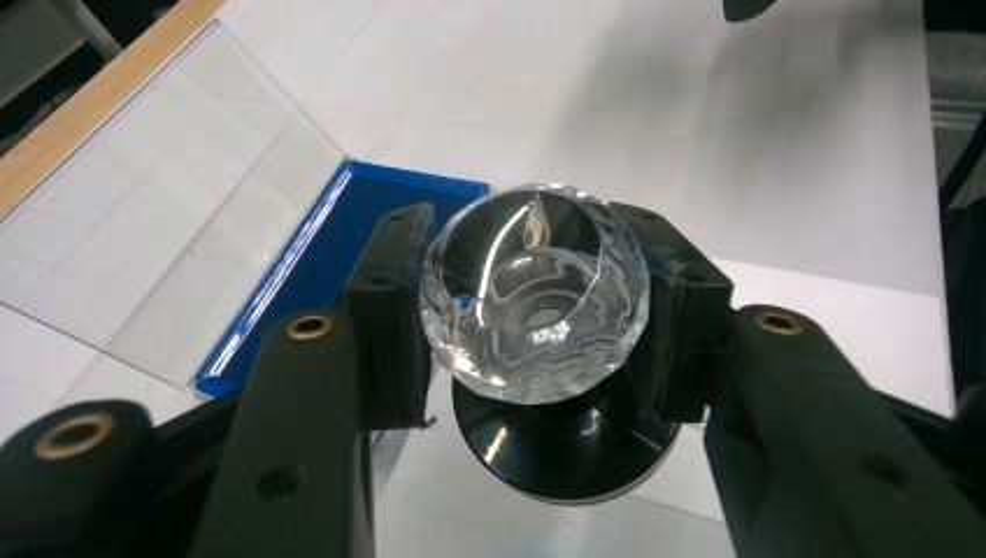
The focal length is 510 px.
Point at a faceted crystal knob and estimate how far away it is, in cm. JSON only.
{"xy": [536, 282], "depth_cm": 9.1}
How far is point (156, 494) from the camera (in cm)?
6.2
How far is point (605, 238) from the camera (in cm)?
9.1
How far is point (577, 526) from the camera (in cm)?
17.2
